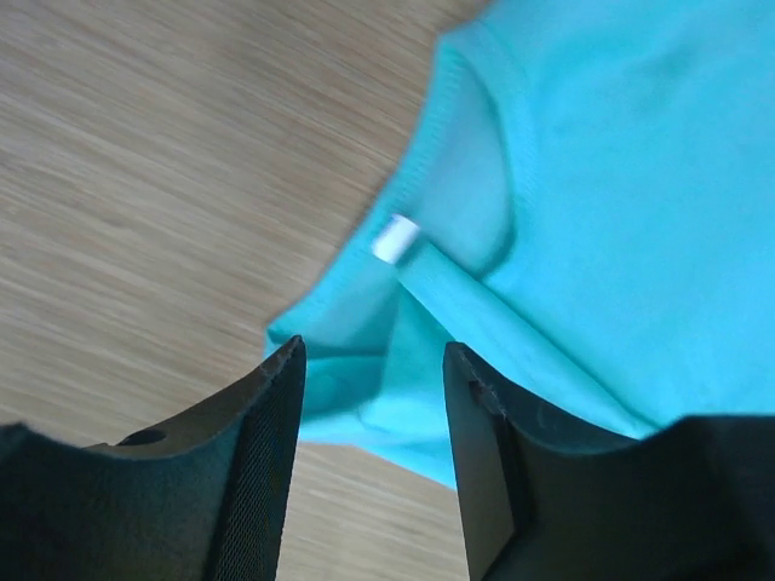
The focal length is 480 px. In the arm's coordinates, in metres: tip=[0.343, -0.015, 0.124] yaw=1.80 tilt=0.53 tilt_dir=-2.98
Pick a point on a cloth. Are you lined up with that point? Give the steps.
Cloth: at (585, 176)
Going straight down, the gripper lands at: (371, 257)
Gap right in the picture ≈ 0.108 m
Gap up in the picture ≈ 0.043 m
Picture right, in the arm's axes = (cos(yaw), sin(yaw)) = (cos(1.80), sin(1.80)) = (-0.227, 0.974)
Picture up, in the arm's axes = (-sin(yaw), cos(yaw)) = (-0.974, -0.227)
Move = gap right × picture right + gap up × picture up = 0.108 × (-0.227, 0.974) + 0.043 × (-0.974, -0.227) = (-0.066, 0.095) m
Goal = tip + move = (0.343, -0.015) + (-0.066, 0.095) = (0.277, 0.080) m
Length of the move = √((-0.066)² + 0.095²) = 0.116 m
Lined up (within 0.02 m)? 0.116 ≥ 0.02, so no
